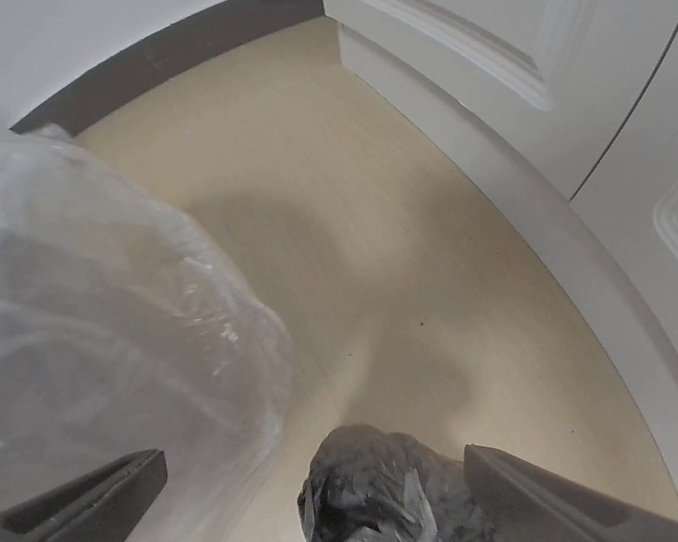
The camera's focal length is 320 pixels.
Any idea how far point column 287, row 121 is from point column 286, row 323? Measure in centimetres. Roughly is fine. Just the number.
28
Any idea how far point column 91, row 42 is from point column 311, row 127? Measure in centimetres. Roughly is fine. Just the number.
42
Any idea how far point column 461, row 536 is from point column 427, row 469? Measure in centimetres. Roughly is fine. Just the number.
3
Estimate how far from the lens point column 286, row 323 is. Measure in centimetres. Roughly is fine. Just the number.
29
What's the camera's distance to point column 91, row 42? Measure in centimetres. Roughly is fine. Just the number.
39
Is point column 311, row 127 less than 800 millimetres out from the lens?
Yes
